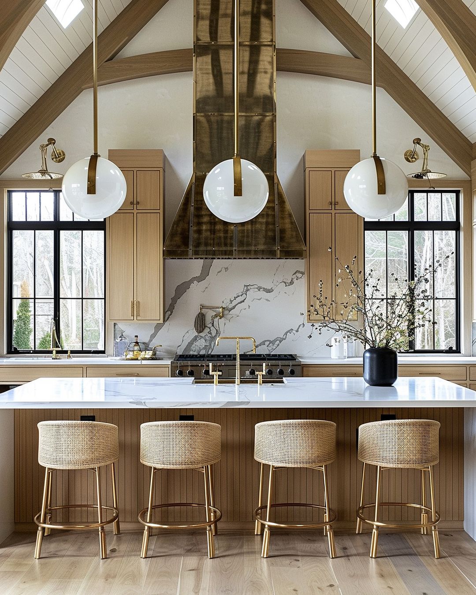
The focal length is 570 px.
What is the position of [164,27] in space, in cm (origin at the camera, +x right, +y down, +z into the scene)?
(-74, -271, 575)

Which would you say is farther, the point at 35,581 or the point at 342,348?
the point at 342,348

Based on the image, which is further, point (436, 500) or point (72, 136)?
point (72, 136)

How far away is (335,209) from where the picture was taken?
17.9 ft

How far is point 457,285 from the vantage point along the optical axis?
5895 millimetres

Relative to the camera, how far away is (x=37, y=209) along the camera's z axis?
5.88 meters

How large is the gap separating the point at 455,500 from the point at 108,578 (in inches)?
83.3

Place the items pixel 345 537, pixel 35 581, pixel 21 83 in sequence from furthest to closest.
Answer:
1. pixel 21 83
2. pixel 345 537
3. pixel 35 581

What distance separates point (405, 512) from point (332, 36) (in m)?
4.58

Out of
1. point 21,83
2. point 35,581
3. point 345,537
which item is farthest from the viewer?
point 21,83

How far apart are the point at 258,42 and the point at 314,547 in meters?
4.13

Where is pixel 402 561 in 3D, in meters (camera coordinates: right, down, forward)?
(0.90, 1.44, 3.13)

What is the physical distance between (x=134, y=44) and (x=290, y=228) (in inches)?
99.3

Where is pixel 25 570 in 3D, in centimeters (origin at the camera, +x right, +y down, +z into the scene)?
(-112, 144, 304)

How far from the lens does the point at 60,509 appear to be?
3510 mm

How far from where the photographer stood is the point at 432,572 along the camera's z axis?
300 centimetres

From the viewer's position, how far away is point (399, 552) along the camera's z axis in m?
3.24

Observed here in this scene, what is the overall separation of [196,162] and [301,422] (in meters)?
2.80

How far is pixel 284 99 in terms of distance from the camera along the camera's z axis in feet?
19.3

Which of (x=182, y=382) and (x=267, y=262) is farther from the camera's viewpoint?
(x=267, y=262)

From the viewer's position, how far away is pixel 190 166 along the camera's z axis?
5.81 meters

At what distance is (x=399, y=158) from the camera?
5852 mm

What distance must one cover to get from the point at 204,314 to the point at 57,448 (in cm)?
285
